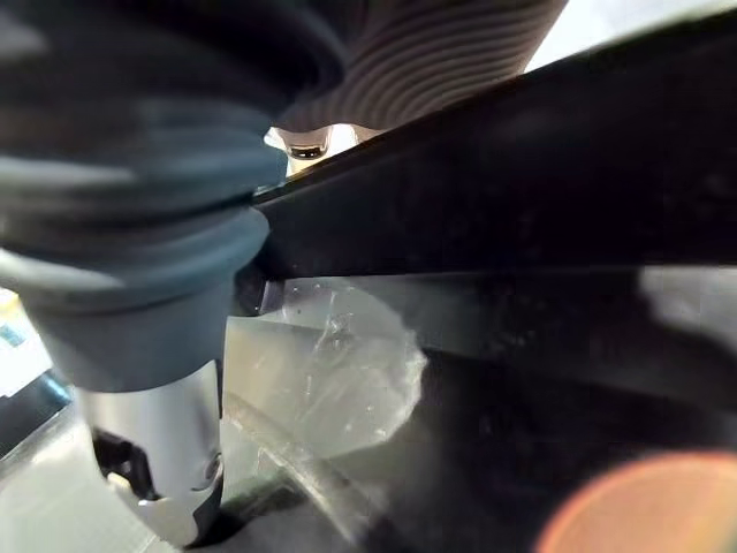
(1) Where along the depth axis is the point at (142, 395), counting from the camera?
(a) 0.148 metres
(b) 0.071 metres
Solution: (b) 0.071 metres
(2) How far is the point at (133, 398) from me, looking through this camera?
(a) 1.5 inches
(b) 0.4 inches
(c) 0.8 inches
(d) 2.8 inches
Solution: (d) 2.8 inches
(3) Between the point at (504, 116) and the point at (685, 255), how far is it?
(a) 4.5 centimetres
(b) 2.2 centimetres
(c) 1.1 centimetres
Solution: (a) 4.5 centimetres
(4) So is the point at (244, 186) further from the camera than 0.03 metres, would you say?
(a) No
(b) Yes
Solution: (b) Yes
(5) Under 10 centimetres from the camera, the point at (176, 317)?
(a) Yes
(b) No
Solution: (a) Yes
